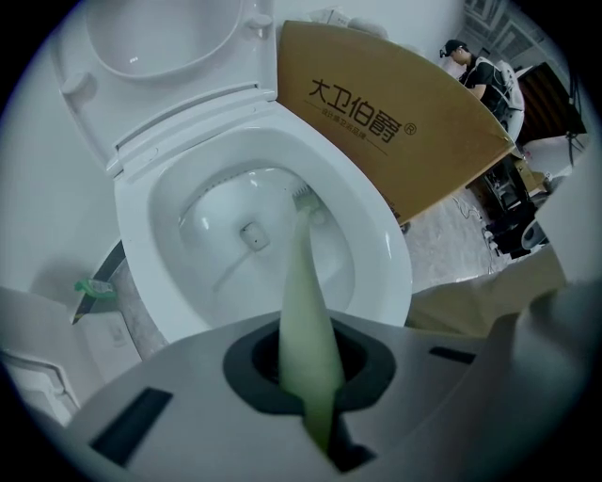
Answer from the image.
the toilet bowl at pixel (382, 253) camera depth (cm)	16.3
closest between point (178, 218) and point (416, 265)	point (178, 218)
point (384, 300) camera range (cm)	14.2
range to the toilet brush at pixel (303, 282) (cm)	10.0
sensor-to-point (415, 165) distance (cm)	31.2
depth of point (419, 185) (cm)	33.8
